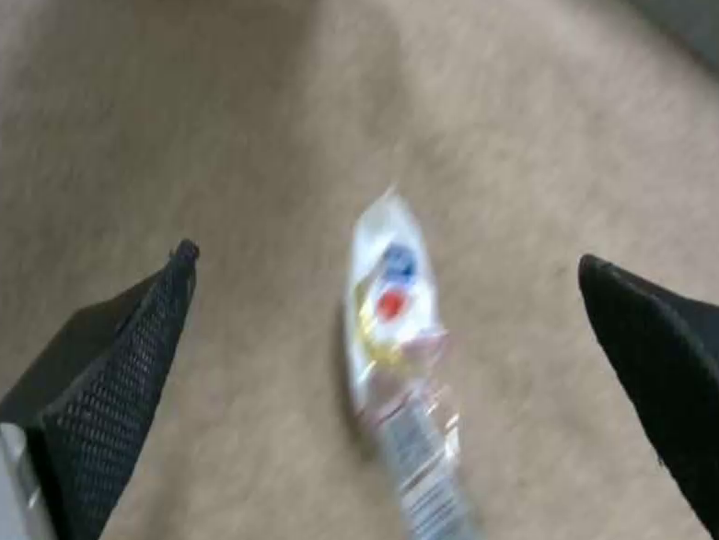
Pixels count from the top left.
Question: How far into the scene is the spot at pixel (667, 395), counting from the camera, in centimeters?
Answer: 8.9 cm

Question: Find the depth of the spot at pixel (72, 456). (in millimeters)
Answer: 72 mm

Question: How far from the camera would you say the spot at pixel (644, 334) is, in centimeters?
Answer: 9.6 cm

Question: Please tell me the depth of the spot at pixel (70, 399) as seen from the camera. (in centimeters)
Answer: 7.2 cm

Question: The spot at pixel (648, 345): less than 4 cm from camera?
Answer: nope

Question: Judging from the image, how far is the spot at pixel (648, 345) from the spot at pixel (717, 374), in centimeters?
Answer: 1.7 cm

